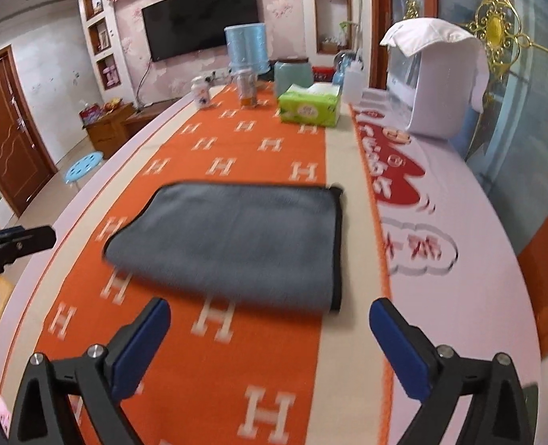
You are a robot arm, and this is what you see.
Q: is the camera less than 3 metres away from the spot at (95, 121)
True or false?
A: true
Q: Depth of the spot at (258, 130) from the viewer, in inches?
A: 20.5
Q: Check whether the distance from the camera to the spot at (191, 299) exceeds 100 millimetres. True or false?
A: true
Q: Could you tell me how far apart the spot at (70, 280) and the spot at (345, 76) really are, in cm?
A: 79.7
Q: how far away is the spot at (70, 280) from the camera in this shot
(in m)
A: 0.268
